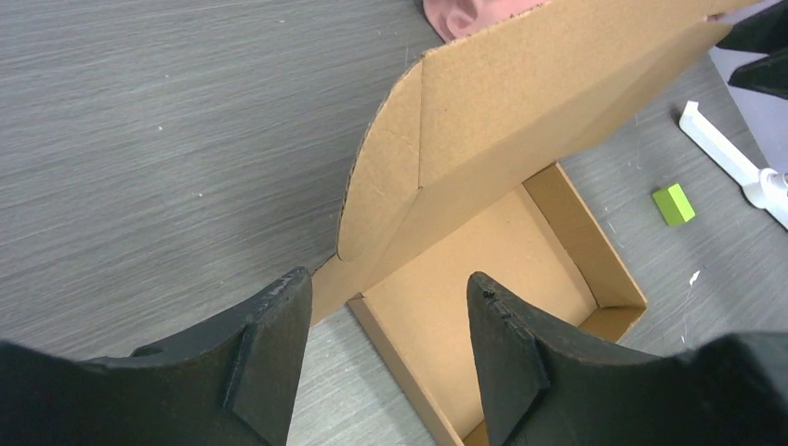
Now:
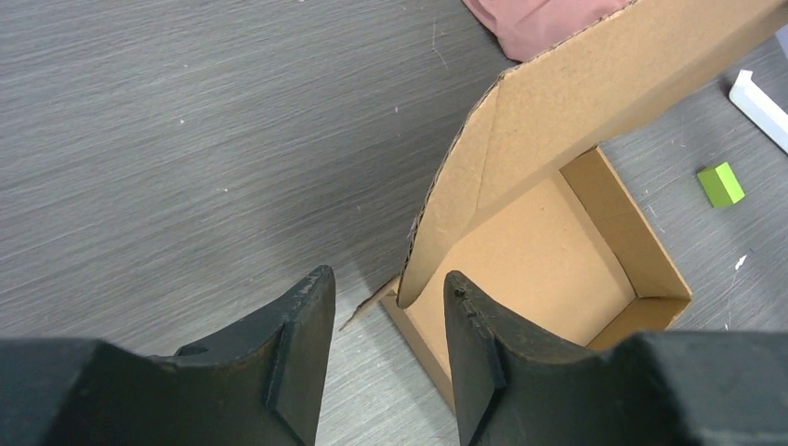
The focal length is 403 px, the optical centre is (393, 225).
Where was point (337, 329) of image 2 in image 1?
[310, 332]
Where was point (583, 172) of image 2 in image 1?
[544, 186]
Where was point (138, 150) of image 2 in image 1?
[115, 154]
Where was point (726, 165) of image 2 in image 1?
[677, 186]
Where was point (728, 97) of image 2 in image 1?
[678, 125]
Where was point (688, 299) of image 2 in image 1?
[643, 307]
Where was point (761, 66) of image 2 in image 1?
[707, 99]
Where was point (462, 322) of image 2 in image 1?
on the gripper
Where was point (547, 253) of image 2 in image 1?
[513, 264]
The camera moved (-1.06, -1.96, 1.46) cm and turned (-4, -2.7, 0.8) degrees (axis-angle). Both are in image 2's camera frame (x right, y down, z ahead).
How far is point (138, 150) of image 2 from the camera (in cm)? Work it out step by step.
Match in image 1: (115, 154)
Lens distortion: small
With the camera's turn undone = (115, 154) rotated by (4, 2.7, -0.8) degrees = (137, 131)
Disparity in y = 131 − 150 = -19 px
Pixels from centre = 131 − 225 = -94 px
Depth = (focal length × move down − pixels from centre × move ahead) / disparity = (403 × (-1.96) − (-94) × 1.46) / (-19) = (-789.88 − (-137.24)) / (-19) = -652.64 / (-19) = 34.3 cm
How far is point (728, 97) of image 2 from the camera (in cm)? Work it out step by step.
Match in image 1: (678, 125)
Lens distortion: small
With the camera's turn undone = (678, 125) rotated by (4, 2.7, -0.8) degrees = (712, 86)
Disparity in x = 712 − 728 = -16 px
Pixels from centre = 712 − 393 = 319 px
Depth = (focal length × move right − pixels from centre × move ahead) / disparity = (403 × (-1.06) − 319 × 1.46) / (-16) = (-427.18 − 465.74) / (-16) = -892.92 / (-16) = 55.8 cm
